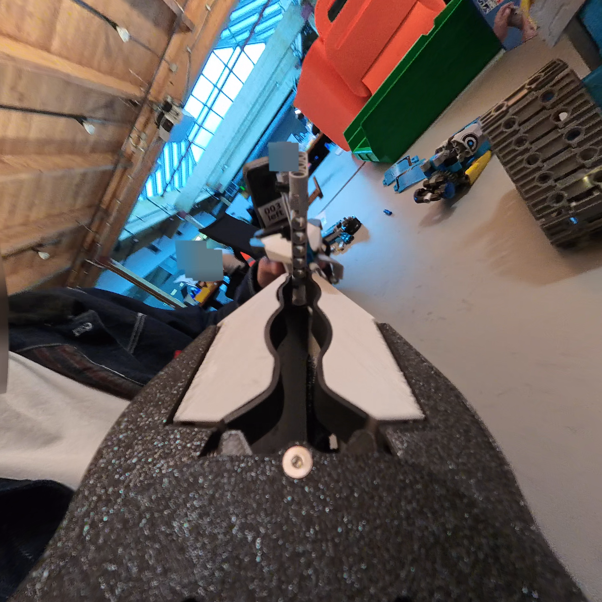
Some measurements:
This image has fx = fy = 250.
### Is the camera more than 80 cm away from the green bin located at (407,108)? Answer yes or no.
No

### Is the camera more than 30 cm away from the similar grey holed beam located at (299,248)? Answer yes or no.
No

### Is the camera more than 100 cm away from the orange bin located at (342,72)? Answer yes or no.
No

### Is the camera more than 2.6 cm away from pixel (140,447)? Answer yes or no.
Yes

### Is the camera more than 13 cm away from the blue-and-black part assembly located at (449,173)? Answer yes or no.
Yes

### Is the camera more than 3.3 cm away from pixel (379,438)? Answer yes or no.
Yes

